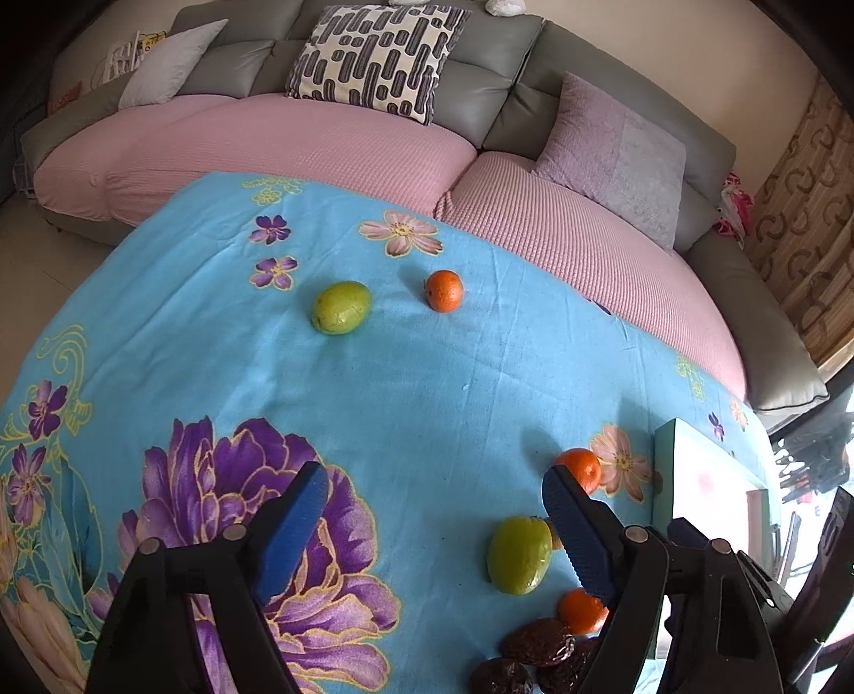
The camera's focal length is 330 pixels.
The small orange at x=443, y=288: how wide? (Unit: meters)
Close to 0.032m.

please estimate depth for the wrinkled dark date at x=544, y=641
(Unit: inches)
Its depth is about 5.5in.

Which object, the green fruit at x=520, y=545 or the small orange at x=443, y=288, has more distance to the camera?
The small orange is further away.

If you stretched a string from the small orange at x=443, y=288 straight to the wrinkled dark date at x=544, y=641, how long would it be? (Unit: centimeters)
~26.9cm

